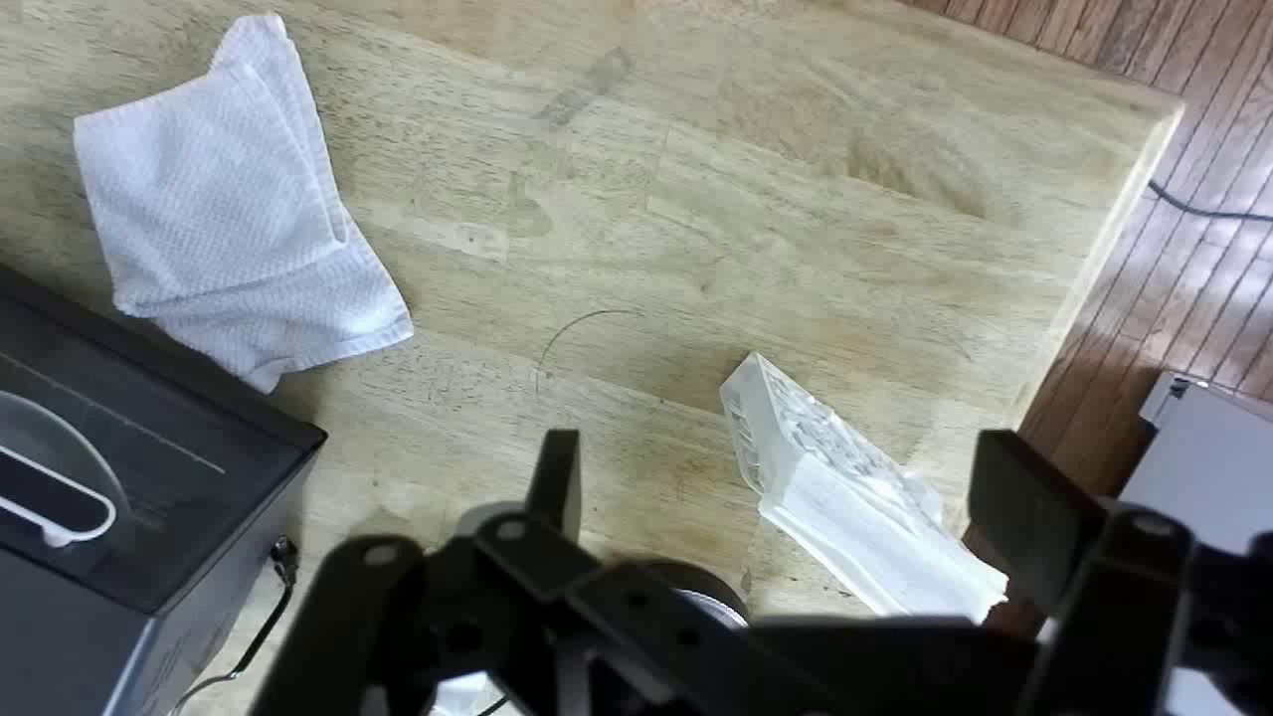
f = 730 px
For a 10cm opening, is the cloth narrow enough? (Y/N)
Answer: N
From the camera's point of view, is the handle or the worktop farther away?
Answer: The worktop
